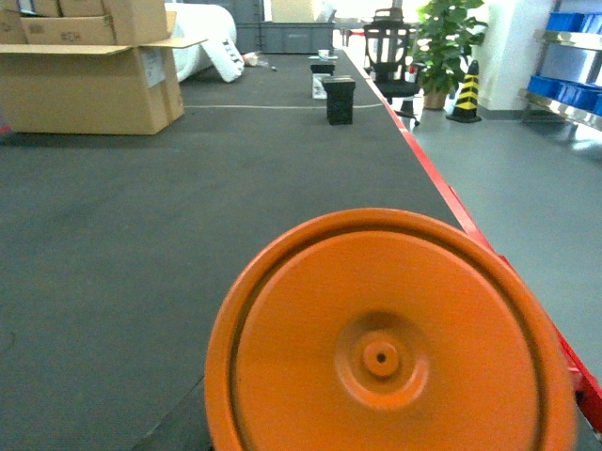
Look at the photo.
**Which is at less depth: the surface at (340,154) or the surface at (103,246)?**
The surface at (103,246).

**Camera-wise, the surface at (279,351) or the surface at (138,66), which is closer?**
The surface at (279,351).

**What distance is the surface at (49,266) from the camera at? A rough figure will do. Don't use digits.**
Five hundred ninety-one millimetres.

